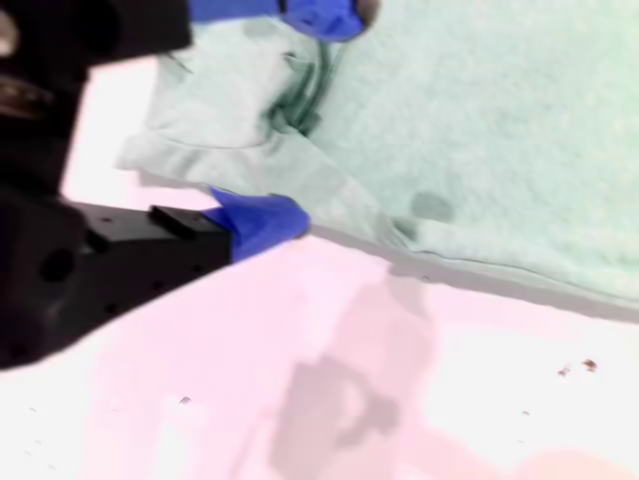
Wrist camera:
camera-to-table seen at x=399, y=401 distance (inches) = 5.9
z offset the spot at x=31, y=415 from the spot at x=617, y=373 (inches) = 6.1
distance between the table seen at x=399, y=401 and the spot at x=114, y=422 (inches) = 6.6
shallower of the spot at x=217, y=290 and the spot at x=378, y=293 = spot at x=378, y=293
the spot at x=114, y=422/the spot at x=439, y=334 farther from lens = spot at x=114, y=422
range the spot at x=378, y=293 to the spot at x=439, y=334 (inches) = 1.1
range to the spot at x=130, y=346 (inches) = 9.3
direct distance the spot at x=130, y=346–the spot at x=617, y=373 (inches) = 8.8
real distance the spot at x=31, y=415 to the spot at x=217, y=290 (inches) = 6.9
